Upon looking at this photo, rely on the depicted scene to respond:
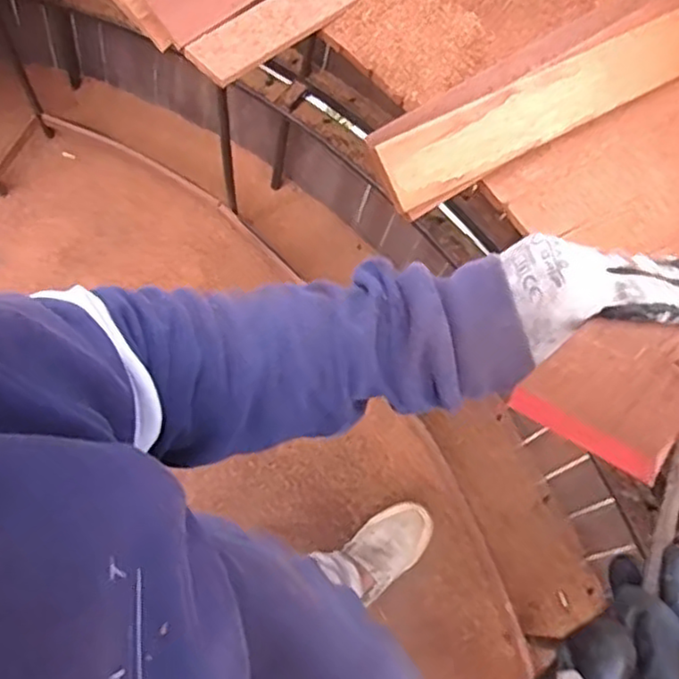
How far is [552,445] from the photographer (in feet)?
4.63

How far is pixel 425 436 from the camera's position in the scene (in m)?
1.38

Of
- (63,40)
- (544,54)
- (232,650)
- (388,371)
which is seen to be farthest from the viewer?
(63,40)

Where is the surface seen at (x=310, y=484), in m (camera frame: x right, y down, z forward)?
(-0.062, 0.284, 1.390)

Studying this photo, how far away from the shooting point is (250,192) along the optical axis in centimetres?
161.6

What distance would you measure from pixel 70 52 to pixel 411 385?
60.26 inches

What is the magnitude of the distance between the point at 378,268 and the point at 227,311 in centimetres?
9.4

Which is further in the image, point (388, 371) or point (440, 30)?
point (440, 30)

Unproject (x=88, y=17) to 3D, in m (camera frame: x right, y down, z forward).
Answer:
(-0.567, -0.729, 1.458)

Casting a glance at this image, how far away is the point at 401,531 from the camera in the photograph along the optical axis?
1.31 metres

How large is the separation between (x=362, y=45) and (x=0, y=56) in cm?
121.2

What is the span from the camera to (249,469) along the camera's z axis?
1.40 meters

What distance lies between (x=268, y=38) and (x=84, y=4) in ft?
3.25

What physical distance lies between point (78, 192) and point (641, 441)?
154.6 centimetres

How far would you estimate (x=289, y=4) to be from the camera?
0.72 m

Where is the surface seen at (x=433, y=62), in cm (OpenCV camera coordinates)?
(9.6, -28.7, 70.2)

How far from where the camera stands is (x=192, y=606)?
0.23 m

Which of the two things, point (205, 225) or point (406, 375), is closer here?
point (406, 375)

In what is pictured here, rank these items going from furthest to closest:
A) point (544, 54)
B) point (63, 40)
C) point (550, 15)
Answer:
point (63, 40) > point (550, 15) > point (544, 54)

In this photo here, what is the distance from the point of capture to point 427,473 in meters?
1.37

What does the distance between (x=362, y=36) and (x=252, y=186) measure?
3.070ft

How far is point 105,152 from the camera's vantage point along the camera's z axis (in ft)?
5.02
